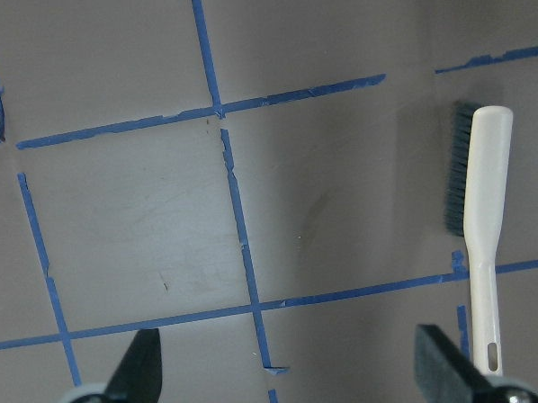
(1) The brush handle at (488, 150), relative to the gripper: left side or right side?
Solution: Right.
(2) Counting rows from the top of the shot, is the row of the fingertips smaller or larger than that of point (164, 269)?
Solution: Larger.
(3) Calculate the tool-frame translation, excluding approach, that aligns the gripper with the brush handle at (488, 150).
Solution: Right 21.6 centimetres, then up 6.6 centimetres.
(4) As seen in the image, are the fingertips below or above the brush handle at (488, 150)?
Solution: Below.
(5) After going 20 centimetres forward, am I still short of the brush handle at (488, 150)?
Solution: Yep.
